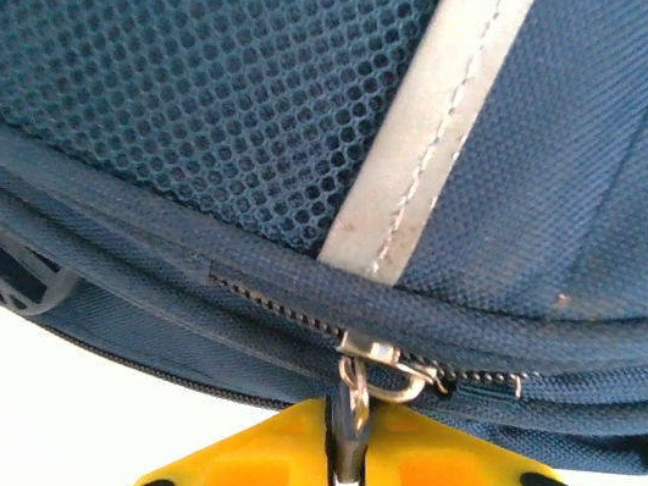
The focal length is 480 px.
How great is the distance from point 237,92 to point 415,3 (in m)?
0.027

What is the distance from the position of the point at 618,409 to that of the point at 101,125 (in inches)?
3.78

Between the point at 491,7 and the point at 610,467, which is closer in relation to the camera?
the point at 491,7

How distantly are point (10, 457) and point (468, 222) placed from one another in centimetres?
16.5

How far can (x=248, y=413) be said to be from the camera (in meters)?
0.156

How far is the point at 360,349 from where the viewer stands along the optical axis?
0.070 metres

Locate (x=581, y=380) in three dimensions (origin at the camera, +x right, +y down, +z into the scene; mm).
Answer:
(42, 22, 76)

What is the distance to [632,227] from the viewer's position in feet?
0.222

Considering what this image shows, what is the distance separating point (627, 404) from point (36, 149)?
104mm

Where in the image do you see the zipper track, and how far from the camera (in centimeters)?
(269, 305), 7.2 centimeters

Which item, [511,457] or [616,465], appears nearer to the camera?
[511,457]

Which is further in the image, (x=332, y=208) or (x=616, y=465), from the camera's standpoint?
(x=616, y=465)

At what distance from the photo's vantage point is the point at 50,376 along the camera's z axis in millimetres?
155

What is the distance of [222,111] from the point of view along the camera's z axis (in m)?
0.067

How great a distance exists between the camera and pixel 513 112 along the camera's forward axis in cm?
6.4

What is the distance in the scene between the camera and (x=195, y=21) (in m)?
0.065

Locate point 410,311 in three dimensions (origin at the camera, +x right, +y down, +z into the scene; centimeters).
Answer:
(1.2, 1.0, 6.7)

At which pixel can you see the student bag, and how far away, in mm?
(230,90), 67 mm

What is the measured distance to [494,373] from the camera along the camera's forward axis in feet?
0.248
